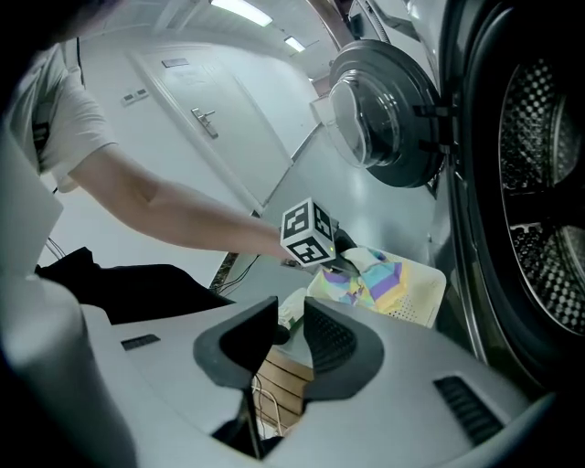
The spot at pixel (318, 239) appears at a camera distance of 7.3in.
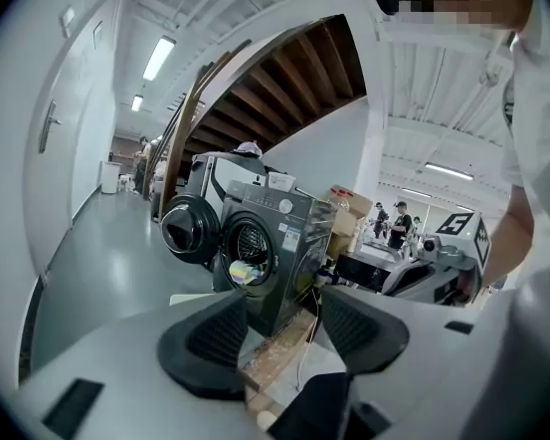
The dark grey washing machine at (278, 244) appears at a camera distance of 27.4in.
